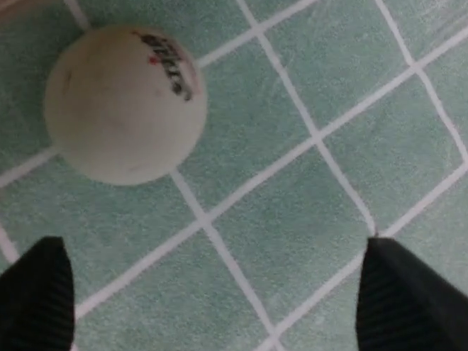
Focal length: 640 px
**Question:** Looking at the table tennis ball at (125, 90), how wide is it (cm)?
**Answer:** 4

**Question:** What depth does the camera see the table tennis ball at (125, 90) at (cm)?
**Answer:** 14

